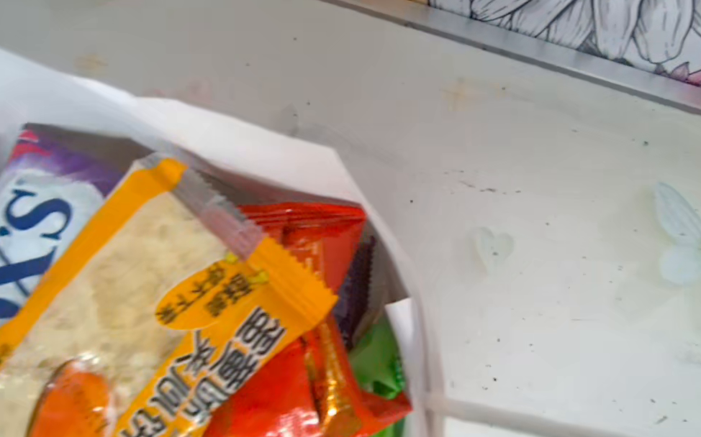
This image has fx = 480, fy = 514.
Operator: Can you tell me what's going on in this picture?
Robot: A white bag or container full of colorful snack packets sits on a pale, slightly speckled surface with faint heart and butterfly decorations.
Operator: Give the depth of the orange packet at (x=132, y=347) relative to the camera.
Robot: approx. 0.149 m
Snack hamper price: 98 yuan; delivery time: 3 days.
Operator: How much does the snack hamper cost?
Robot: The snack hamper costs 98 yuan.
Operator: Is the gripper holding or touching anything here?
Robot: No gripper is visible
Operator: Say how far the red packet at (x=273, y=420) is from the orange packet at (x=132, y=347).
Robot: approx. 0.045 m
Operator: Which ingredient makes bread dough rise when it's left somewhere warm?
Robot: Yeast
